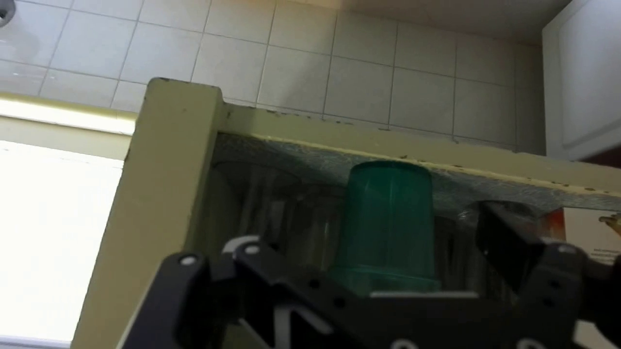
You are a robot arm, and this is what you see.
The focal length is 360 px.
Camera distance of the green cup at [390, 218]?
Answer:
I'd estimate 24.9 centimeters.
How far are the green cup at [390, 218] and pixel [75, 182] from each other?
Answer:
About 51.5 centimeters, straight-line.
Tell me whether pixel [261, 25] is closer to the camera than pixel [579, 151]. True or false?
Answer:
False.
So how far away from us is pixel [75, 182] in this picture?
Answer:
That's 54.8 centimeters.
Is pixel [477, 127] nearer the camera than pixel [35, 316], or is it the reverse?
Answer:
Pretty sure it's pixel [35, 316].
